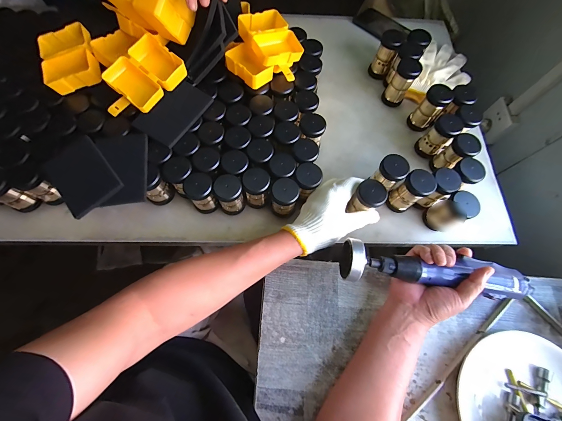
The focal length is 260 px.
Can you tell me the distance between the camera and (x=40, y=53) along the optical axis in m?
0.438

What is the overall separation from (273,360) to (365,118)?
0.495 m

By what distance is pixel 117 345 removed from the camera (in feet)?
0.810

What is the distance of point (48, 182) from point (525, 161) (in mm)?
964

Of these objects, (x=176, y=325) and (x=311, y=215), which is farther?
(x=311, y=215)

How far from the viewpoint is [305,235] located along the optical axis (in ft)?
1.253

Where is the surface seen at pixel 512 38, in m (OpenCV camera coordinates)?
(0.565, -0.421, 0.624)

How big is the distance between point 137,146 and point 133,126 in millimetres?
43

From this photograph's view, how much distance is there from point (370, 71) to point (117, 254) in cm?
123.3

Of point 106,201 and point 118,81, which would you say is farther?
point 118,81

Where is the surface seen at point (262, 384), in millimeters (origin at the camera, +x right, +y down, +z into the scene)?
(-26, 256, 375)

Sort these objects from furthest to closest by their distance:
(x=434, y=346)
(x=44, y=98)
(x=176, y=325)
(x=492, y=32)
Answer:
1. (x=492, y=32)
2. (x=44, y=98)
3. (x=434, y=346)
4. (x=176, y=325)

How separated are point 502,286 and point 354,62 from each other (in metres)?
0.549

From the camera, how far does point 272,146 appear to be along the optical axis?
43.2 centimetres

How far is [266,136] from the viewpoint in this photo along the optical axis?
0.442 metres

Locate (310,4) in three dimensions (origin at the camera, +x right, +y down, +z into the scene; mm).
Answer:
(236, -1654, 2043)

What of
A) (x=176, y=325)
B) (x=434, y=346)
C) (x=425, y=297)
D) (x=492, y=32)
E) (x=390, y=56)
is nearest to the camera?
(x=176, y=325)

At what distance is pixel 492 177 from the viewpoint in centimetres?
50.1

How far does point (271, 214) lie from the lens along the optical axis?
0.468 m

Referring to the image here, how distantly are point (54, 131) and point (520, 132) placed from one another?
0.967 metres

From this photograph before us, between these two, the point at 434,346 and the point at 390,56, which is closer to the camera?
the point at 434,346

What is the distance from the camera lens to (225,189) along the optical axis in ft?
1.307

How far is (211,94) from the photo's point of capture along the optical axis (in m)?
0.466
